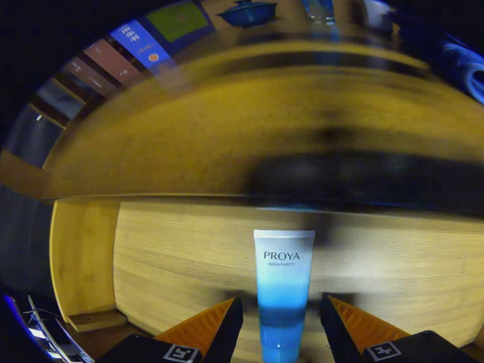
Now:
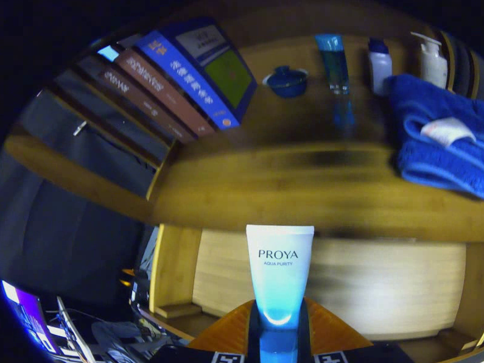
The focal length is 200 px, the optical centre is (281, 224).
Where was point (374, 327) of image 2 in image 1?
hidden
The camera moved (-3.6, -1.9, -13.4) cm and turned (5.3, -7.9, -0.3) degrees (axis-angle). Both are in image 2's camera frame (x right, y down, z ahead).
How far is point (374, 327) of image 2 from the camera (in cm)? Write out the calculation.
Match in image 1: hidden, so can't triangulate
Depth ≈ 23.8 cm
